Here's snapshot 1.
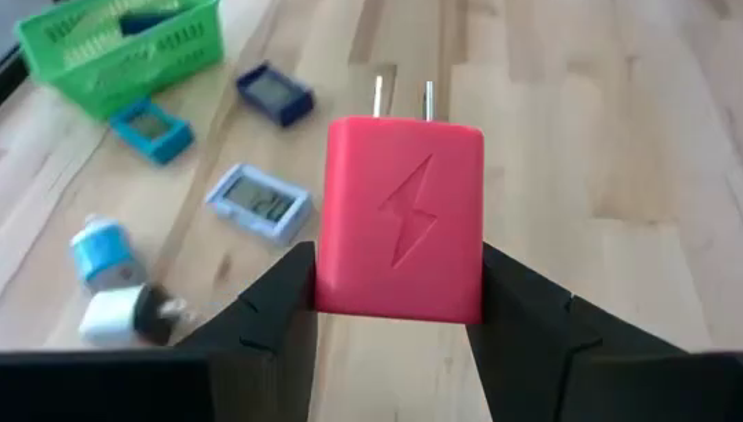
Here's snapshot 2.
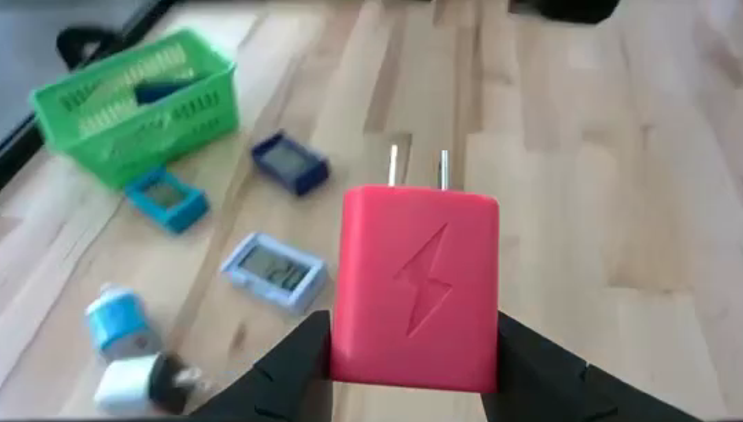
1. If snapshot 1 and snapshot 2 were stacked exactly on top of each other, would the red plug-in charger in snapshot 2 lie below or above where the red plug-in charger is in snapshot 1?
below
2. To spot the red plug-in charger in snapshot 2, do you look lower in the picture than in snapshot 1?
yes
